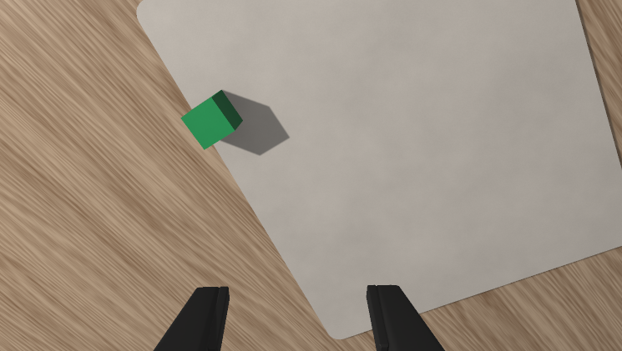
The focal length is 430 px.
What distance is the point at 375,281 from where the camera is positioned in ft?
1.271

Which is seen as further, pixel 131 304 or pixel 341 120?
pixel 131 304

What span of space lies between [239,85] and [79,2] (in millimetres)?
130

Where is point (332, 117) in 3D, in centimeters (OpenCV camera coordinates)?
(1.6, -4.5, 33.3)

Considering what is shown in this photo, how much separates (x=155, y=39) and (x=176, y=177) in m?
0.111

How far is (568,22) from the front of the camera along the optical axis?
0.978 feet

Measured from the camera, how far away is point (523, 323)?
0.398 m

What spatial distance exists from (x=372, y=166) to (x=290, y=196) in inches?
2.85

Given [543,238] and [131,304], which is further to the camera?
[131,304]

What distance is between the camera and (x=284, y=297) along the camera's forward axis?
40.4 centimetres

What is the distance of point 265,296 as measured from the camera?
40.5cm

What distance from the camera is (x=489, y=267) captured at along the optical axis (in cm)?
37.4

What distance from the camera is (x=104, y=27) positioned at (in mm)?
321

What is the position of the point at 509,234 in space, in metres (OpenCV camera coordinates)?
(0.164, 0.049, 0.361)

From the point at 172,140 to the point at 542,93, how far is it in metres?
0.283

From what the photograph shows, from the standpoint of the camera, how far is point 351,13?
30.5cm

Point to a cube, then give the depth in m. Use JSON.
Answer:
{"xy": [212, 120], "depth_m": 0.311}

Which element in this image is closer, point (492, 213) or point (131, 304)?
point (492, 213)
